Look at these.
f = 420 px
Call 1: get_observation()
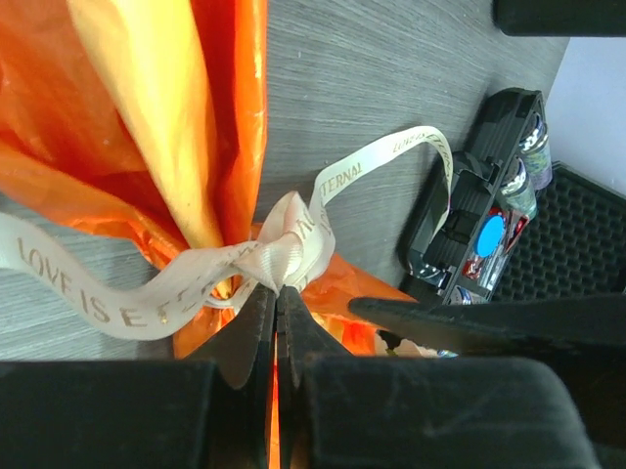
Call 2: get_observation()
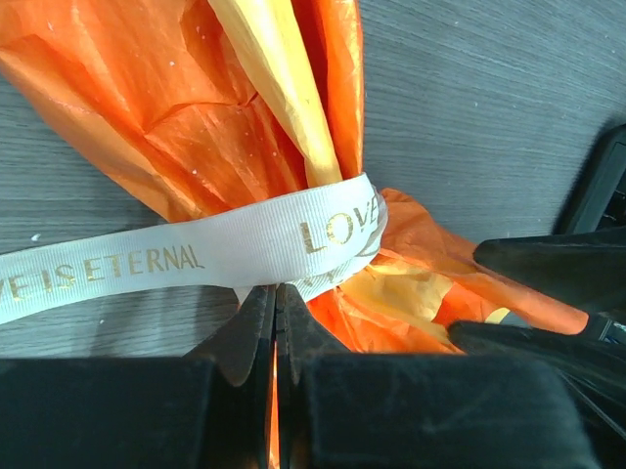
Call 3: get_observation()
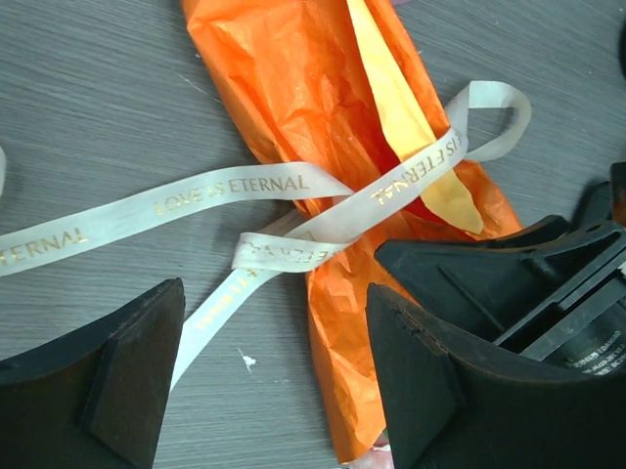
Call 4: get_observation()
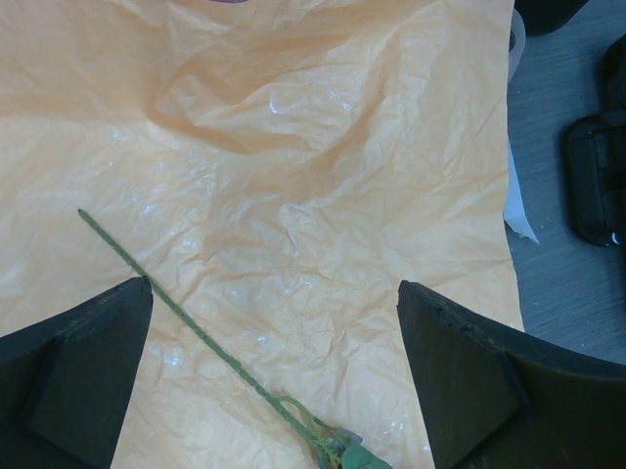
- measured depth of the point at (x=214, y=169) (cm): 37
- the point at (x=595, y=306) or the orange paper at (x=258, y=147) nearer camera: orange paper at (x=258, y=147)
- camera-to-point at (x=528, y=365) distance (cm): 8
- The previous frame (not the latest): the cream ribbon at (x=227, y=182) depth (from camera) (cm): 29
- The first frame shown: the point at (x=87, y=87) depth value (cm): 13
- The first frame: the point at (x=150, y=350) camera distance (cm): 23
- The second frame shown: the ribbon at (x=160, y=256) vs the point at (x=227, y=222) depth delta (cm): 3
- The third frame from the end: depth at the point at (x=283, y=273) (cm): 14
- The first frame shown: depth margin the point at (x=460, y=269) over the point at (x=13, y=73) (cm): 34
